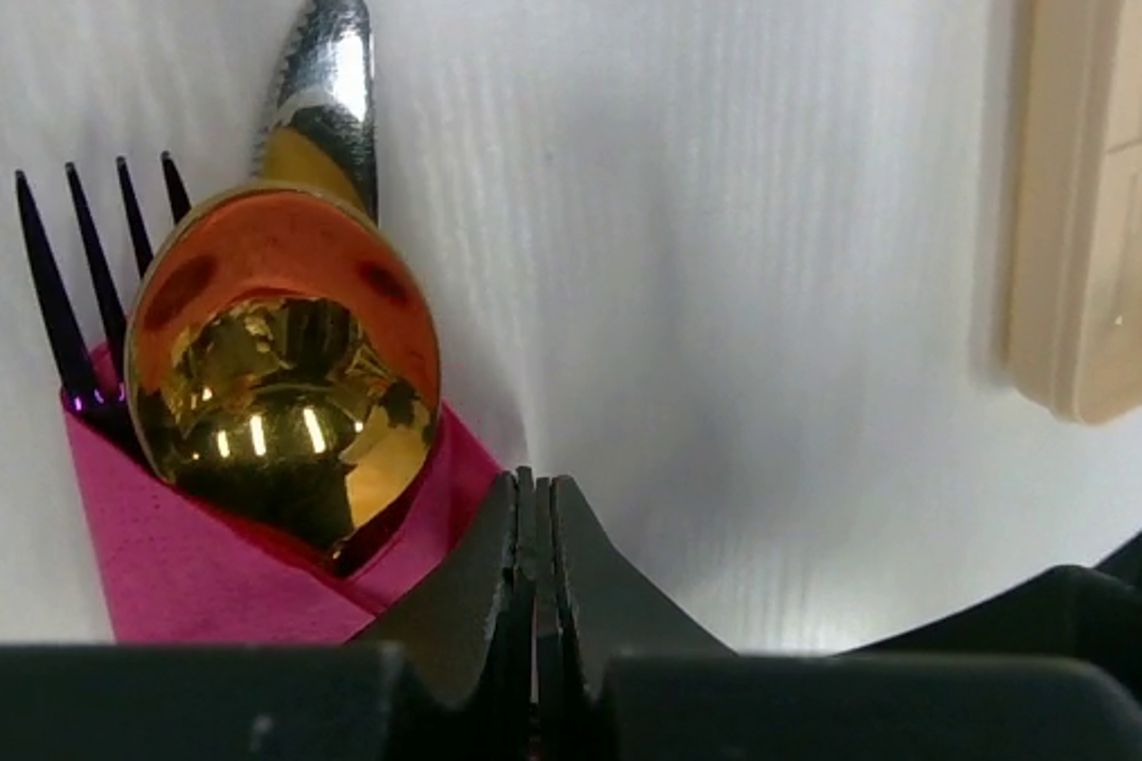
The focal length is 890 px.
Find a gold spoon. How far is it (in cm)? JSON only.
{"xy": [282, 347], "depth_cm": 11.3}
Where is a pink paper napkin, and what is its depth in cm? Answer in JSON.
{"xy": [185, 573], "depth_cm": 12.3}
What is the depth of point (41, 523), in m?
0.130
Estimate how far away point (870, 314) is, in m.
0.187
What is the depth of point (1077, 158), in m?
0.174
